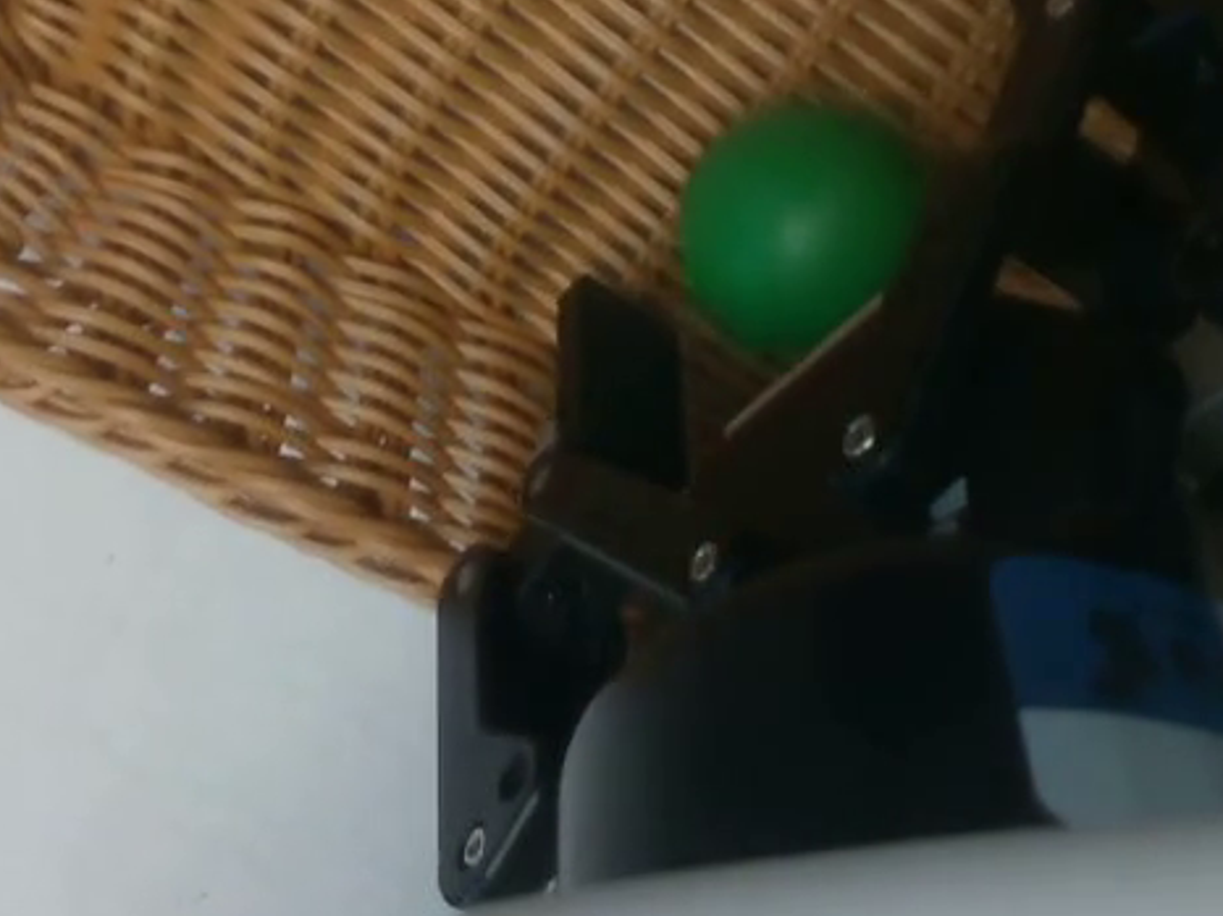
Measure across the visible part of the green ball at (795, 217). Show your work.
Physical span ≈ 4.4 cm
Edges: (701, 312), (890, 123)
Span in the image = √((890 − 701)² + (312 − 123)²) = 267 px
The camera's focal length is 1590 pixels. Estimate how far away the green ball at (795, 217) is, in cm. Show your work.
Depth = focal length × physical span ÷ span in the image = 1590 × 4.4 ÷ 267 = 26.2 cm
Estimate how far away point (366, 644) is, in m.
0.36
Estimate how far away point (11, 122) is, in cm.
28.0
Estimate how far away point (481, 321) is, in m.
0.31
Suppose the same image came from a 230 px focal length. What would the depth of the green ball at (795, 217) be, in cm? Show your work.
Depth = focal length × physical span ÷ span in the image = 230 × 4.4 ÷ 267 = 3.8 cm
